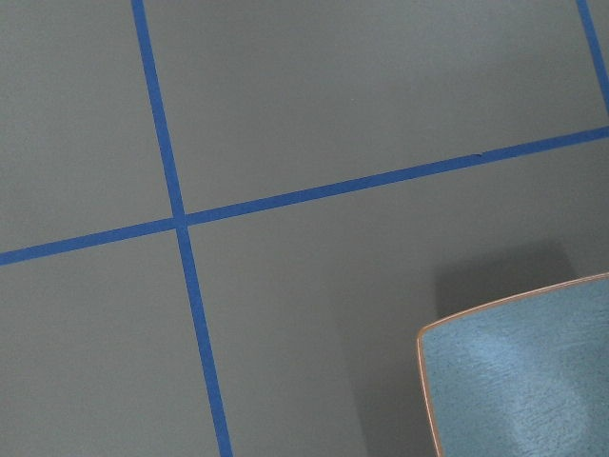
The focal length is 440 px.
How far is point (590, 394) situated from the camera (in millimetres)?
343

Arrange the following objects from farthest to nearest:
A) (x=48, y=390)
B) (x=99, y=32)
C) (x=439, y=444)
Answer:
1. (x=99, y=32)
2. (x=48, y=390)
3. (x=439, y=444)

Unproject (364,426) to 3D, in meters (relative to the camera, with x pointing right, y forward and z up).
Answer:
(0.050, 0.369, -0.164)

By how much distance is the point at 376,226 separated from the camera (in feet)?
1.262

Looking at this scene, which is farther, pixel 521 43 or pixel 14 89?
pixel 521 43

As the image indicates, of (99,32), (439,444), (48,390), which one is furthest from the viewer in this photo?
(99,32)

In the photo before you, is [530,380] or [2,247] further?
[2,247]

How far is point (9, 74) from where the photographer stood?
1.244 ft

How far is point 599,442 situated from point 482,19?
36.9 centimetres

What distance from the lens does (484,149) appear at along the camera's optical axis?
39.6cm

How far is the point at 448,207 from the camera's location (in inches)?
15.33

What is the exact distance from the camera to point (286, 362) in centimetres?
37.1

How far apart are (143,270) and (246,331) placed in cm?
10.1

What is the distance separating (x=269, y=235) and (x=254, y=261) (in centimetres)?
2.5

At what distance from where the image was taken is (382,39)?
1.312ft

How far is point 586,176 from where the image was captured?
39.8cm

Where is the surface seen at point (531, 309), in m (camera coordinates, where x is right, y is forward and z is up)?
(0.170, 0.330, -0.060)

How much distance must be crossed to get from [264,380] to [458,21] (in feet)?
1.195

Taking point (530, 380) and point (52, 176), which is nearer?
point (530, 380)

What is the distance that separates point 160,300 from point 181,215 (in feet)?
0.240

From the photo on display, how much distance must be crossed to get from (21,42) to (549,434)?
1.770 feet

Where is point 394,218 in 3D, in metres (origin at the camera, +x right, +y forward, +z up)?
(0.079, 0.386, 0.010)

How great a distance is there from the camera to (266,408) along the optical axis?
367 millimetres
